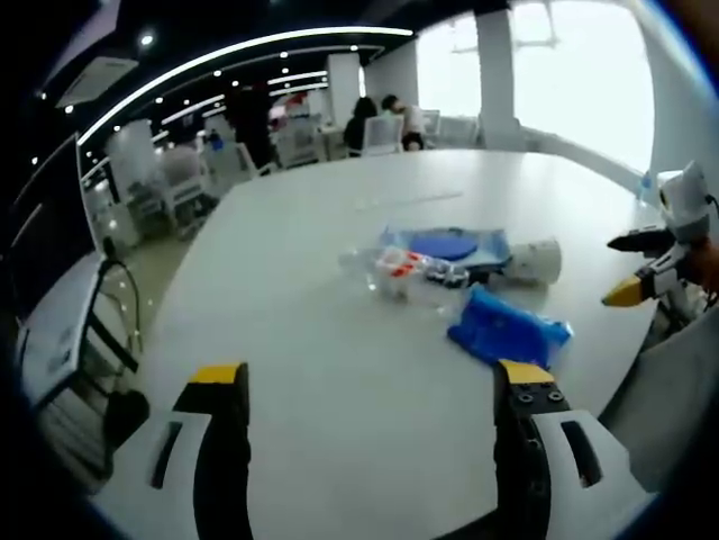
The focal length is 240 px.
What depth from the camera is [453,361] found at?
0.223m

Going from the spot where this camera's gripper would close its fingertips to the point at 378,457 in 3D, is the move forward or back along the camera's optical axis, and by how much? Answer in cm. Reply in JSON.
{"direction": "forward", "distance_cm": 2.8}

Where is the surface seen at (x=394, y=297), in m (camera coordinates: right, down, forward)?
(0.034, 0.044, 0.308)

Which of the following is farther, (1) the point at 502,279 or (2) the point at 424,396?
(1) the point at 502,279

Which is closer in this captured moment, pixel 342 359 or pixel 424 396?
pixel 424 396

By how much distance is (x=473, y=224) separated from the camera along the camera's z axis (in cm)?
45.1

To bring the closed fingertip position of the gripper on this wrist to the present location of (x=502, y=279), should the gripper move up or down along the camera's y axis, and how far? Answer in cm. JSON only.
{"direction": "up", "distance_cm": 2.7}

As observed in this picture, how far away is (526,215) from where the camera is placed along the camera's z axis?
0.479m

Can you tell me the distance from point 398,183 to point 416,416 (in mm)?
625

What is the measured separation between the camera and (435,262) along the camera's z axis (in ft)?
1.003

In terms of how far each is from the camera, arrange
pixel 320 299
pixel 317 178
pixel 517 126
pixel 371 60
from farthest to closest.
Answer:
1. pixel 371 60
2. pixel 517 126
3. pixel 317 178
4. pixel 320 299

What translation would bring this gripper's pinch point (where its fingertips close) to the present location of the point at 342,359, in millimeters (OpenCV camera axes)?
(-26, 51, 115)

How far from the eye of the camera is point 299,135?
8.801 feet

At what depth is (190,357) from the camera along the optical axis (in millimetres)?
235

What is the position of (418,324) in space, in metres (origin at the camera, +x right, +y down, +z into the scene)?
(0.058, 0.071, 0.270)

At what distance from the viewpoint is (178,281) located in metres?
0.371

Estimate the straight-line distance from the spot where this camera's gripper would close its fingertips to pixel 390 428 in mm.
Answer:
110

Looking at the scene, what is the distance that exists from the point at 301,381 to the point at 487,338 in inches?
7.89

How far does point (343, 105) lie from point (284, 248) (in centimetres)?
550.6

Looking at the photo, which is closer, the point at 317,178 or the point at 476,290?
the point at 476,290

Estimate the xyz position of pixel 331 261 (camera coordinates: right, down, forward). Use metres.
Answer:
(-0.059, -0.004, 0.384)

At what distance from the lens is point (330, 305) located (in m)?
0.305

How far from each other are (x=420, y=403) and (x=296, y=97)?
241.48 inches

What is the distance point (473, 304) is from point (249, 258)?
387 mm

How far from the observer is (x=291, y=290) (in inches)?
13.13

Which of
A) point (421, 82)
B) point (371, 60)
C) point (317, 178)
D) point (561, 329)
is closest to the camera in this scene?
point (561, 329)

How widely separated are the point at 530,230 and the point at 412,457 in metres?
0.478
